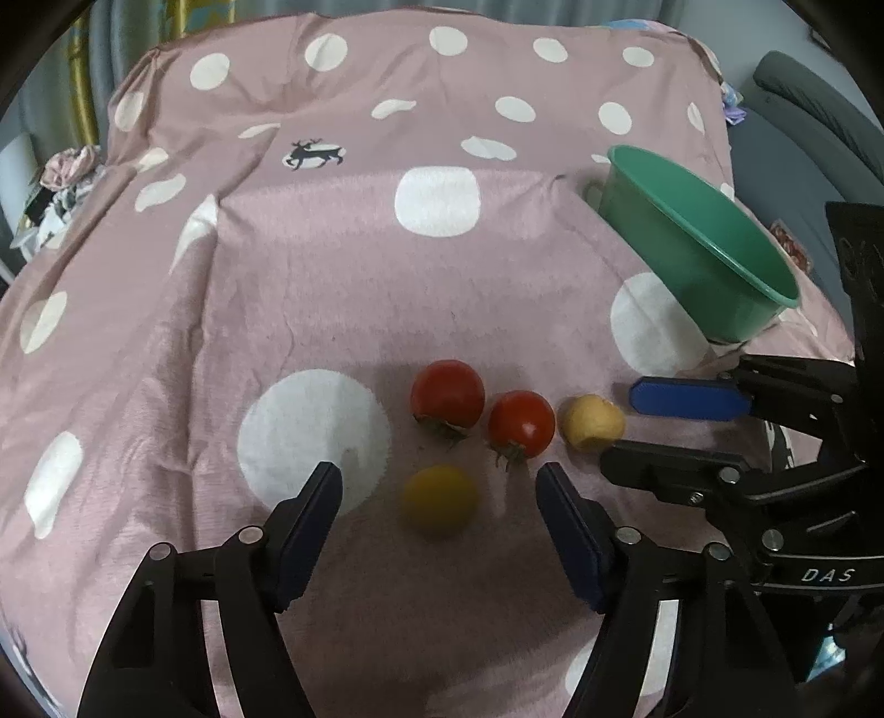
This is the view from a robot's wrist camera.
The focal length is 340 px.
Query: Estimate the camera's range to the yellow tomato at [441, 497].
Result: 11.0 centimetres or so.
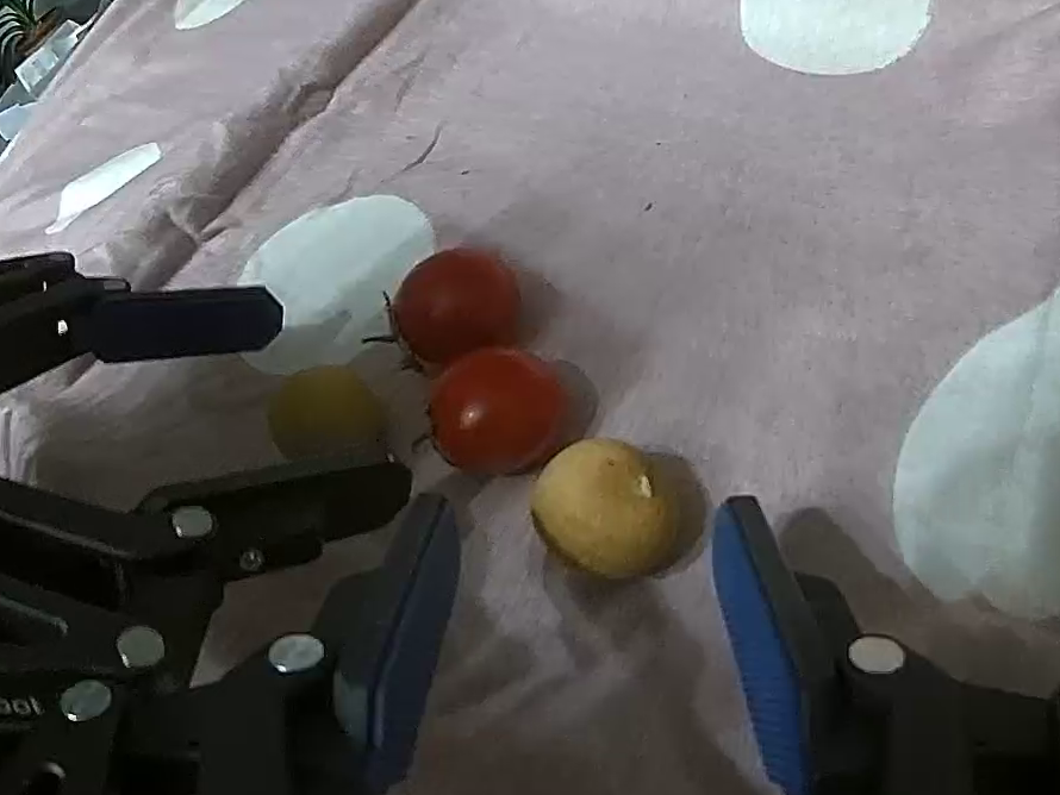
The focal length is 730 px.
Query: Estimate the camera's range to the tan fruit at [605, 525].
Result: 12.8 centimetres or so.
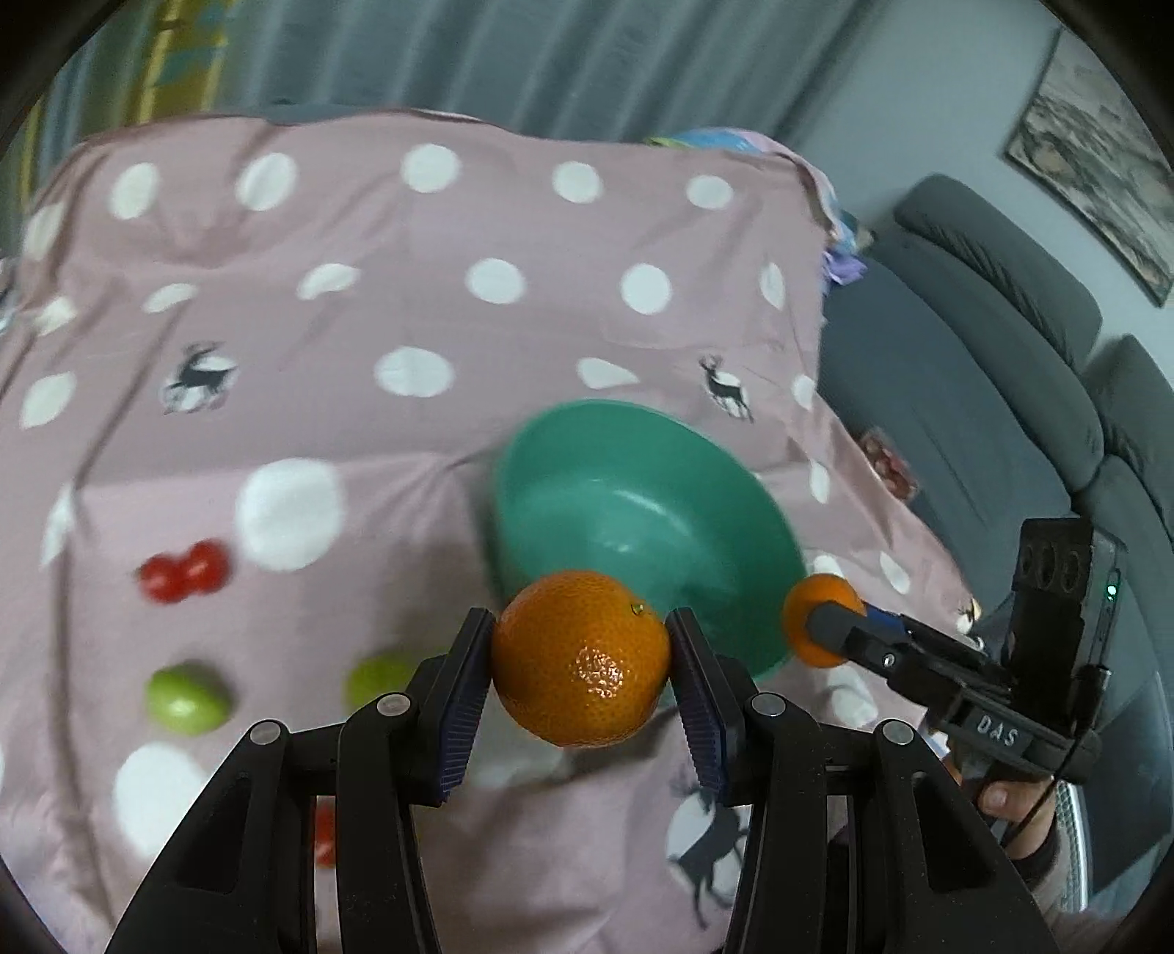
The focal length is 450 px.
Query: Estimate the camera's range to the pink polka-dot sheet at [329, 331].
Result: 35.3 centimetres or so.
